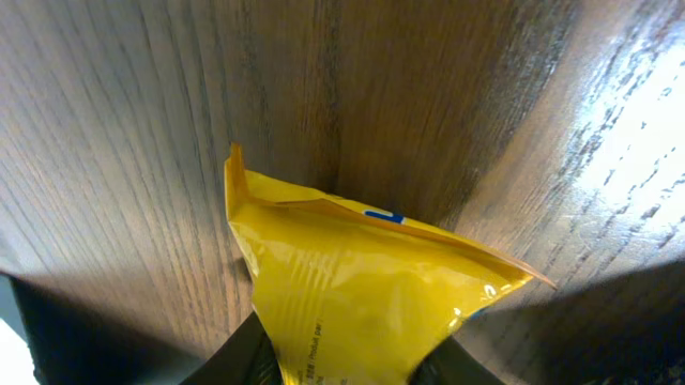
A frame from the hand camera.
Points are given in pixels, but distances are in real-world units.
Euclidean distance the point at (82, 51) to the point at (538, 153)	11.2 cm
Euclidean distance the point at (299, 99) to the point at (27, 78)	9.1 cm
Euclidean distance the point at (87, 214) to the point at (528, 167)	15.9 cm
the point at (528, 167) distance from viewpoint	6.8 cm
